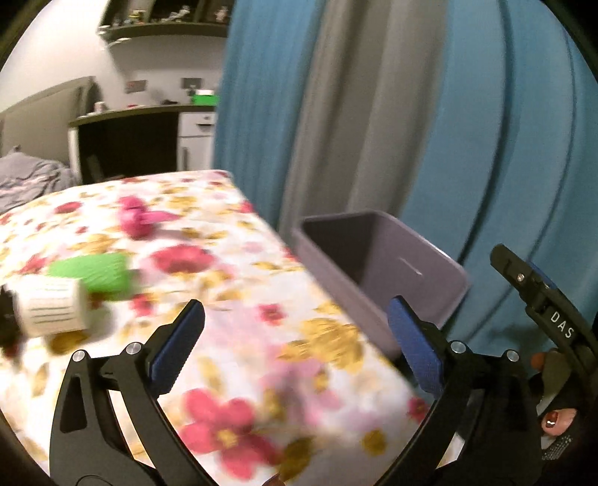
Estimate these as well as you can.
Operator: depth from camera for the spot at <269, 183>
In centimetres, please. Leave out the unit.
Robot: 61.3
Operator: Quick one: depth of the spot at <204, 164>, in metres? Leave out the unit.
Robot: 1.265
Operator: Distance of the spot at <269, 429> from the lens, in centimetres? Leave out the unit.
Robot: 12.4
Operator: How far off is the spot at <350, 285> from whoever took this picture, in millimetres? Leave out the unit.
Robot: 222
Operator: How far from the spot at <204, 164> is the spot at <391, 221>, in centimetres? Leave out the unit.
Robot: 120.8
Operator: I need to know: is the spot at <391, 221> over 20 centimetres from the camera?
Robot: yes
